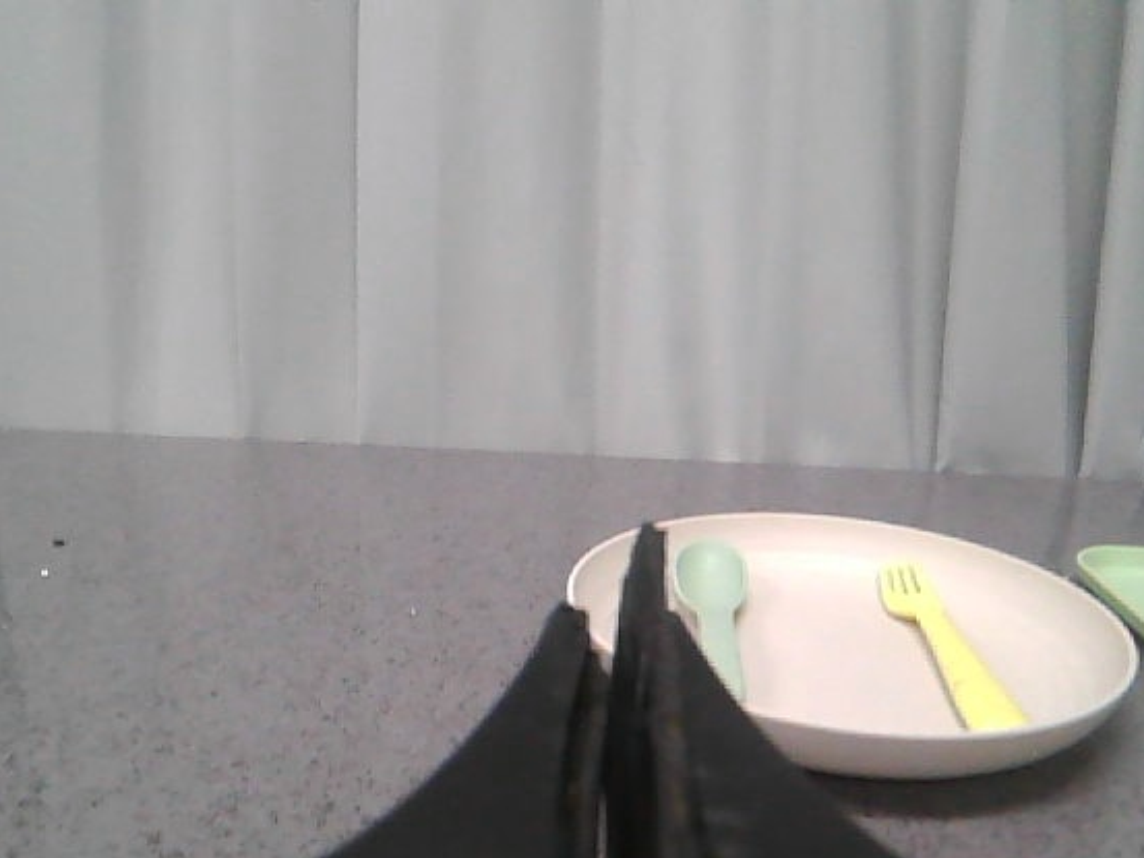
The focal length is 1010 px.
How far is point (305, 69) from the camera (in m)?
0.72
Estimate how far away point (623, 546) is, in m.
0.48
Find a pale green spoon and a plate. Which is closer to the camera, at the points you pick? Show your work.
Pale green spoon: at (710, 567), depth ≈ 48.4 cm
Plate: at (843, 691), depth ≈ 41.0 cm
Depths: 41.0 < 48.4
Closer to the camera: plate
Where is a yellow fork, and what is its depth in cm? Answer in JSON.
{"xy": [985, 708], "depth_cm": 37.6}
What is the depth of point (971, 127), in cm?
71.7
